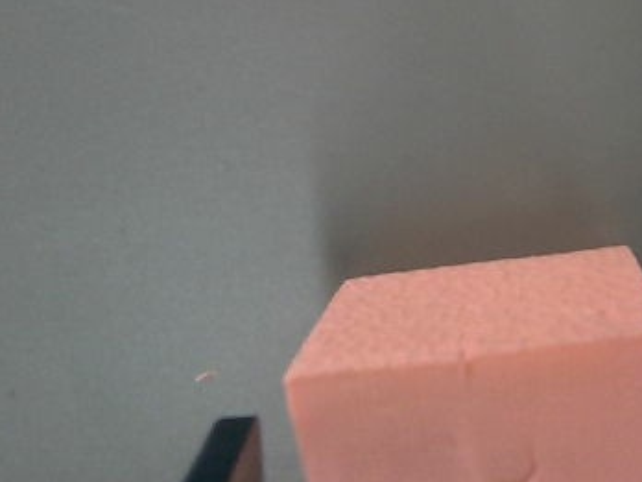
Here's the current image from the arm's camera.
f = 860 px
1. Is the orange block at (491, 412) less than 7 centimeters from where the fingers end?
yes
